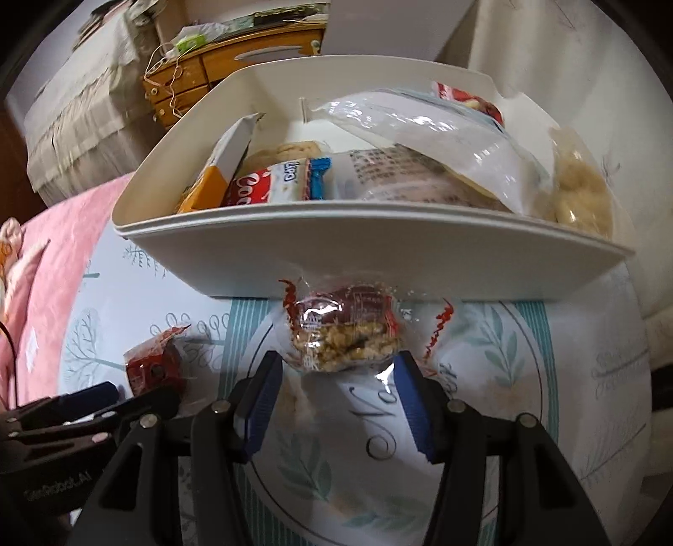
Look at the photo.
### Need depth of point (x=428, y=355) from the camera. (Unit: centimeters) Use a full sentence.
In camera coordinates, point (x=428, y=355) has a depth of 14.2 cm.

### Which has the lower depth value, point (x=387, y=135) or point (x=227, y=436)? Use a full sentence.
Between point (x=227, y=436) and point (x=387, y=135), the nearer to the camera turns out to be point (x=227, y=436).

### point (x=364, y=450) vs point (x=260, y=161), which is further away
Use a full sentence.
Measured from the camera, the farther of point (x=364, y=450) and point (x=260, y=161) is point (x=260, y=161).

